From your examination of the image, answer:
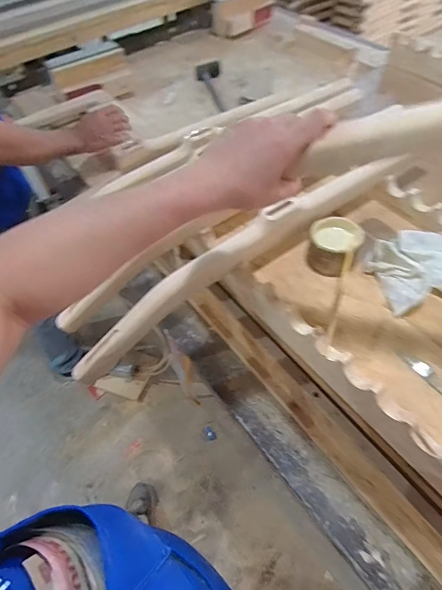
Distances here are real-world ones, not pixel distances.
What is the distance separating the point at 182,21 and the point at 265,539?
7.155 ft

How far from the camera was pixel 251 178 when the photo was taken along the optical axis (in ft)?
1.148

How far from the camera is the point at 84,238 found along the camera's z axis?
307 mm

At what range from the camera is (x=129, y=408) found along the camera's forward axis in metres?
1.423

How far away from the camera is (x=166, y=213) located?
332 millimetres

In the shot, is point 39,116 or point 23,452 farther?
point 23,452

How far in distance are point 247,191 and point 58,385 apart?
139.9cm

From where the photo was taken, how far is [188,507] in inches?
47.58

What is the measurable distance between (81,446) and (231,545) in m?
0.632

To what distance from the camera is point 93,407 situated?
1.414 metres

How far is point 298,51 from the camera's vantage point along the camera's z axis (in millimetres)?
1557

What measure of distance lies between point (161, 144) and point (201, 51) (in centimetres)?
112.7

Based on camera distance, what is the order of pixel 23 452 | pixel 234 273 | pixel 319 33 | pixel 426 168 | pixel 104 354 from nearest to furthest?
pixel 104 354 → pixel 234 273 → pixel 426 168 → pixel 23 452 → pixel 319 33

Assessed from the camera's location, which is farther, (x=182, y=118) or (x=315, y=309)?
(x=182, y=118)

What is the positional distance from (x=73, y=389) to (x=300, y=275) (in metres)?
1.178

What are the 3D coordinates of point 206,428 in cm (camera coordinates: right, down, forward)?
(-5.4, 50.3, 136.4)

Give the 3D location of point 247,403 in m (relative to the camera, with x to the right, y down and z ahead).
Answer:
(0.049, 0.205, 0.692)

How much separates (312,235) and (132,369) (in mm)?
1067

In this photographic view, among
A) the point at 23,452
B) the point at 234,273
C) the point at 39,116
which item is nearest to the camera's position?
the point at 234,273

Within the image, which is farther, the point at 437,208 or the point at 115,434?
the point at 115,434

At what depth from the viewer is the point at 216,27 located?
1.562m

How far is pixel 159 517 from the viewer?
46.05 inches

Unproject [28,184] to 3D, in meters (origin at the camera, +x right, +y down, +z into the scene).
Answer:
(-0.507, -0.286, 0.987)
